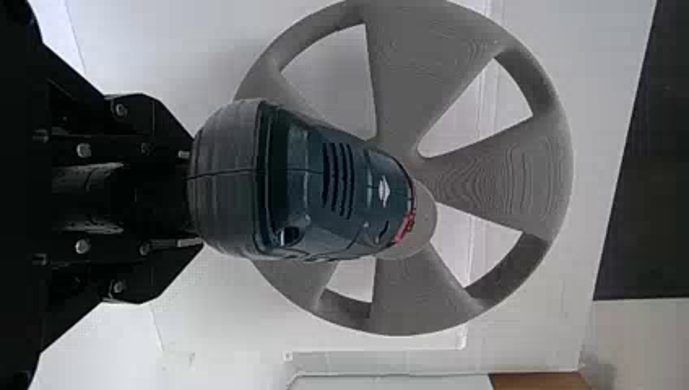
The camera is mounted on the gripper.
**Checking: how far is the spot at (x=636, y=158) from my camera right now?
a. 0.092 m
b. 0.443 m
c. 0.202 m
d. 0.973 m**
d

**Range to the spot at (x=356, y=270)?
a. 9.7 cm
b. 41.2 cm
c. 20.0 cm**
b

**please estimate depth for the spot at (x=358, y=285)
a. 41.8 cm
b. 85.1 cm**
a

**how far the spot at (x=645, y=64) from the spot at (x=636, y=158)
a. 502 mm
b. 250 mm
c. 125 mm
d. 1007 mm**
b

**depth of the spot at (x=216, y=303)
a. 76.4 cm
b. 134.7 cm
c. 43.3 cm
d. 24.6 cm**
c

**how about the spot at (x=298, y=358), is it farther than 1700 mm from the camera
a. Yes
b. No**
b

